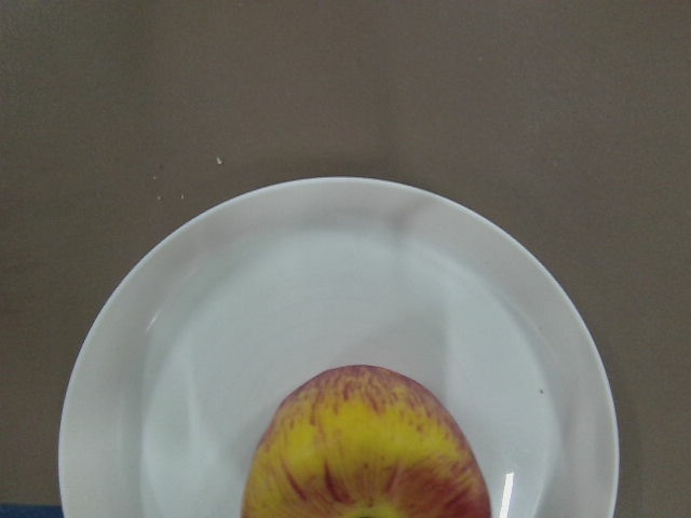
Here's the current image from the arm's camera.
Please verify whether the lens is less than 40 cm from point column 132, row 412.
Yes.
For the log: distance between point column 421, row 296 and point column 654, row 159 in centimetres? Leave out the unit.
10.0
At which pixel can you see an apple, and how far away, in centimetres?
column 367, row 452, 12.6 cm
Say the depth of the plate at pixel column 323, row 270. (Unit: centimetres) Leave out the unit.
17.9
